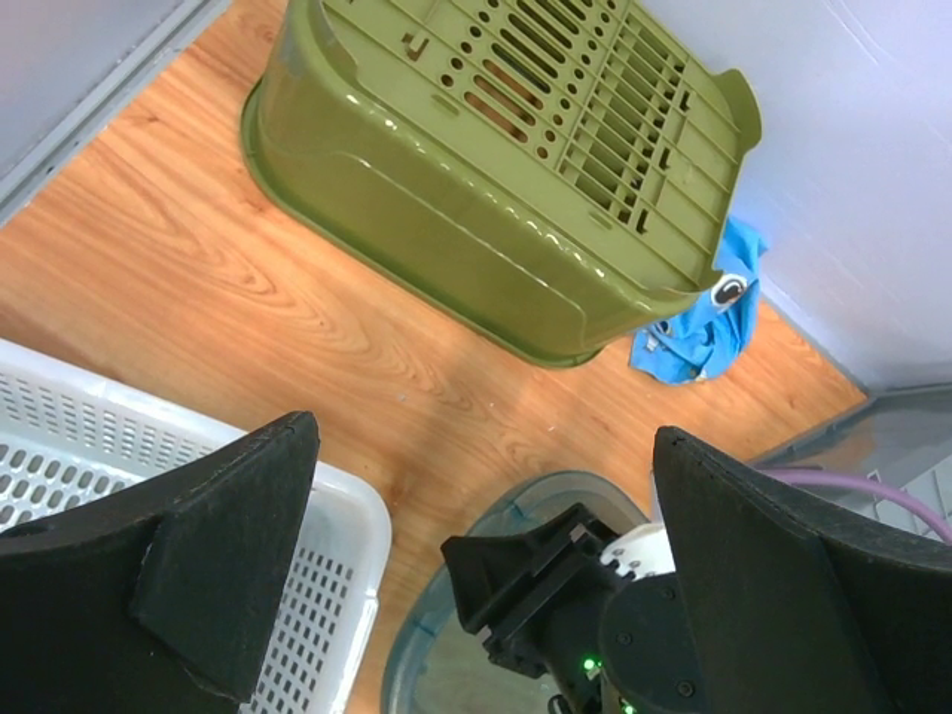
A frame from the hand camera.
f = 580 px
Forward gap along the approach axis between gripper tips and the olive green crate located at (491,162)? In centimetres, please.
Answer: 25.6 cm
